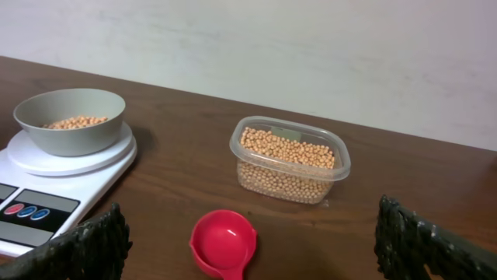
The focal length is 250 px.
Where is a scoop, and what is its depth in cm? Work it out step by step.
Pixel: (223, 241)
Edges: (193, 230), (251, 257)
Size in pixels = sqrt((251 - 193)**2 + (257 - 230)**2) = 64 px
Actual size ~ 6.3 cm
Distance from the camera = focal length * actual size / size in pixels = 250 * 6.3 / 64 = 24.6 cm
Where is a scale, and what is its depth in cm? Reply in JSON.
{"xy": [54, 186], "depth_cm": 28.4}
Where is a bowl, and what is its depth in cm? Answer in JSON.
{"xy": [63, 104], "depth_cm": 34.8}
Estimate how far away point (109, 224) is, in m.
0.088
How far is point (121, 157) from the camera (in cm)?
33.6
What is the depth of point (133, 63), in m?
0.606
